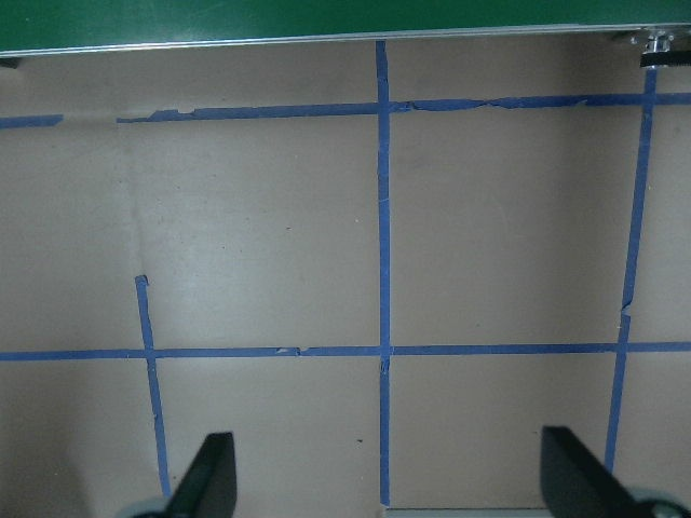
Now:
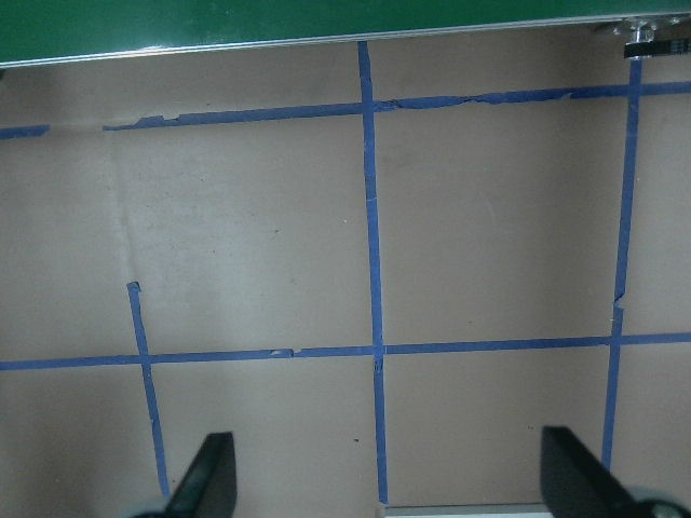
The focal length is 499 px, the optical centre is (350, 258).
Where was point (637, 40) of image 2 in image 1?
[654, 49]
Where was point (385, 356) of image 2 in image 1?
[392, 357]
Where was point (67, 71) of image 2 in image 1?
[82, 62]
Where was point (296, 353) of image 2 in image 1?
[303, 351]
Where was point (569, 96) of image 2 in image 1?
[584, 103]
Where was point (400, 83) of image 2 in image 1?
[416, 85]
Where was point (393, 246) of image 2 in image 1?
[404, 247]
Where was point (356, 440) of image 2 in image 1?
[360, 441]
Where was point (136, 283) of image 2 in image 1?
[144, 276]
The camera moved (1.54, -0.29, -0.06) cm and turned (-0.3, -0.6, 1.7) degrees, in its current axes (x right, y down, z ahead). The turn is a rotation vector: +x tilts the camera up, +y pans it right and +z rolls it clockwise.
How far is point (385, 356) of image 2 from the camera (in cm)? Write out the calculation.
In image 1: (392, 357)
Lens distortion: small
Corrected for the turn = (392, 357) rotated by (0.3, 0.6, -1.7) degrees = (400, 353)
Disparity in x = 400 - 385 = 15 px
Pixels from centre = 400 - 350 = 50 px
Depth = (focal length * move right - pixels from centre * move ahead) / disparity = (499 * 1.54 - 50 * (-0.06)) / 15 = (768.46 - (-3)) / 15 = 771.46 / 15 = 51.4 cm
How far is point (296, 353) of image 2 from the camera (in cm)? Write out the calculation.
In image 1: (303, 351)
Lens distortion: small
Corrected for the turn = (303, 351) rotated by (0.3, 0.6, -1.7) degrees = (311, 349)
Disparity in x = 311 - 296 = 15 px
Pixels from centre = 311 - 350 = -39 px
Depth = (focal length * move right - pixels from centre * move ahead) / disparity = (499 * 1.54 - (-39) * (-0.06)) / 15 = (768.46 - 2.34) / 15 = 766.12 / 15 = 51.1 cm
